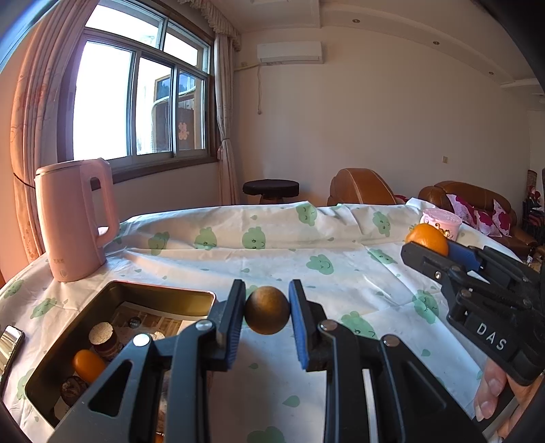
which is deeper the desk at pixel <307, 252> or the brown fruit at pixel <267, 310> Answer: the desk
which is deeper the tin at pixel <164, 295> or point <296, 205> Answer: point <296, 205>
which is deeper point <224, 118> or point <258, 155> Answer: point <258, 155>
